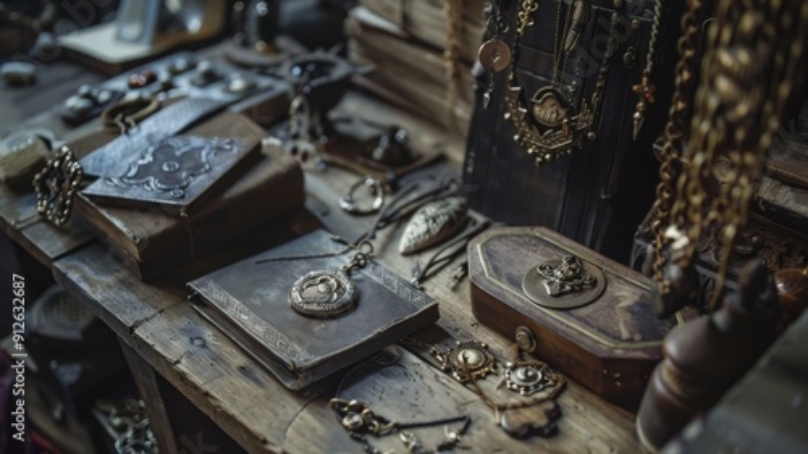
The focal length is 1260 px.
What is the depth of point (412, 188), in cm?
104.2
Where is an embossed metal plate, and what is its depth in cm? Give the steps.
Pixel: (172, 172)
Edge pixels: (86, 194), (252, 147)
Apparent span = sqrt((252 - 86)^2 + (194 - 147)^2) = 173 px
Physical span ≈ 13.1 cm
Depth = focal length * physical span / apparent span = 1260 * 13.1 / 173 = 95.4 cm
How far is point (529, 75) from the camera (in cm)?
92.9
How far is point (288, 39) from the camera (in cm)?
124.9
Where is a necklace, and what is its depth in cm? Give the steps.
Pixel: (514, 380)
Edge pixels: (404, 340), (559, 416)
Apparent span = sqrt((559 - 404)^2 + (416 - 340)^2) = 173 px
Physical span ≈ 11.6 cm
Depth = focal length * physical span / apparent span = 1260 * 11.6 / 173 = 84.5 cm
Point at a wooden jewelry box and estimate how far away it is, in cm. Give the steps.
Pixel: (569, 307)
Edge pixels: (472, 241), (653, 365)
Apparent span = sqrt((653 - 472)^2 + (365 - 241)^2) = 219 px
Physical span ≈ 14.8 cm
Depth = focal length * physical span / apparent span = 1260 * 14.8 / 219 = 85.2 cm
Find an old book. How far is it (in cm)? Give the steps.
Pixel: (303, 333)
Edge pixels: (193, 301), (438, 317)
Apparent span = sqrt((438 - 193)^2 + (317 - 301)^2) = 246 px
Physical span ≈ 17.0 cm
Depth = focal length * physical span / apparent span = 1260 * 17.0 / 246 = 87.1 cm
